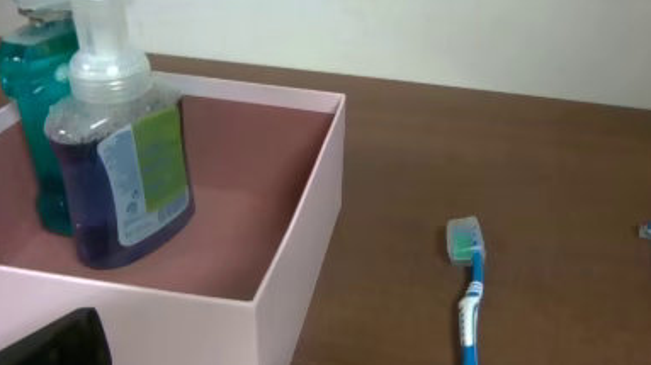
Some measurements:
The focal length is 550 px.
**What's the distance to pixel <65, 48> from the camera position? Report lengths in centimetres.**
31.8 centimeters

**How far into the scene is pixel <614, 84>, counting from the camera? Report lengths in centimetres.**
57.3 centimeters

**Are the camera and pixel <565, 82> separated by more than 37 centimeters?**
yes

**Okay, pixel <532, 87> versus pixel <194, 102>: which one's closer to the camera?**
pixel <194, 102>

**Depth estimate for pixel <118, 175>, please. Report lengths in centimetres.**
32.0 centimeters

**At what distance from the camera does pixel <527, 291> appear? Report lengths in centimetres.**
34.5 centimeters

